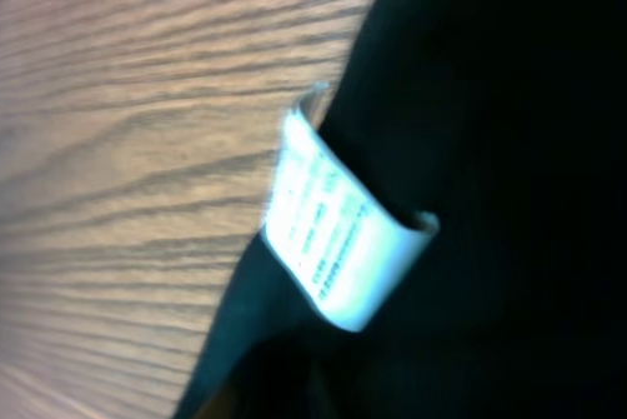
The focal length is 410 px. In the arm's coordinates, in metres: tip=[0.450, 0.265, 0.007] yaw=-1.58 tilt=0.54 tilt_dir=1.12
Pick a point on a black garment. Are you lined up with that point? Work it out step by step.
Black garment: pixel (506, 120)
Where the gripper would land: (310, 348)
Gap right in the picture ≈ 0.040 m
Gap up in the picture ≈ 0.057 m
Picture right, in the arm's axes = (cos(yaw), sin(yaw)) = (cos(-1.58), sin(-1.58)) = (-0.009, -1.000)
Picture up, in the arm's axes = (-sin(yaw), cos(yaw)) = (1.000, -0.009)
Move = gap right * picture right + gap up * picture up = 0.040 * (-0.009, -1.000) + 0.057 * (1.000, -0.009) = (0.057, -0.041) m
Goal = tip + move = (0.450, 0.265) + (0.057, -0.041) = (0.507, 0.224) m
Length of the move = sqrt(0.057^2 + (-0.041)^2) = 0.070 m
Lined up (within 0.02 m)? 0.070 >= 0.02, so no
